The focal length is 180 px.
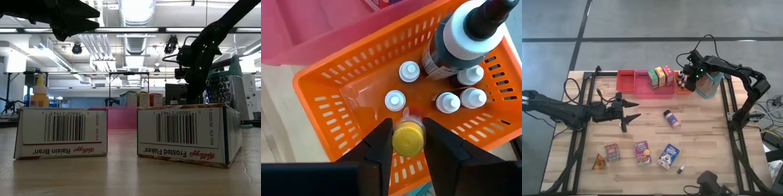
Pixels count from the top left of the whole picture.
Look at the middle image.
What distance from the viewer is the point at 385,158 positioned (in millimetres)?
74

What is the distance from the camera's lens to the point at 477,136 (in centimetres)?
14.2

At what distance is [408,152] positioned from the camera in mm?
86

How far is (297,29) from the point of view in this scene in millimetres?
190

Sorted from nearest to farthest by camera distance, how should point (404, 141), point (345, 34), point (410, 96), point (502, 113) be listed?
point (404, 141), point (345, 34), point (502, 113), point (410, 96)

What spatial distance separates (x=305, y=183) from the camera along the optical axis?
3.7cm

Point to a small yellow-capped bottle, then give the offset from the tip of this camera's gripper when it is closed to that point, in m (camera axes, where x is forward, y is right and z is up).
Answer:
[408,135], offset (-0.023, -0.004, 0.000)

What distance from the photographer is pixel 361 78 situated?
184mm

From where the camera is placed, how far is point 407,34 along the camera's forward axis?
0.145 meters

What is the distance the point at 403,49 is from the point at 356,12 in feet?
0.225

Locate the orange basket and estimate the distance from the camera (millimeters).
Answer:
[357, 95], 184 millimeters

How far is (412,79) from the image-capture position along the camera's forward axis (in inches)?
5.76

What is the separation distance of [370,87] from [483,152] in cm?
13.5

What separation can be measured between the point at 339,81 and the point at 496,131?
0.467 ft

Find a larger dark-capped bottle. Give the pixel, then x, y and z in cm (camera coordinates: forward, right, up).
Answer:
[460, 37], at (8.8, 3.4, 3.0)

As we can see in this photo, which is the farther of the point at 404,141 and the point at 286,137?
the point at 286,137

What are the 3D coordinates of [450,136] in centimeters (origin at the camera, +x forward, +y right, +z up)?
(7.8, 2.6, -1.7)

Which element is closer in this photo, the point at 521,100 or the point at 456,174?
the point at 456,174

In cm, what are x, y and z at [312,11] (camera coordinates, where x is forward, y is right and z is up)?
(18.9, -8.4, 9.2)

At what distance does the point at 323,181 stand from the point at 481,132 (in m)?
0.141
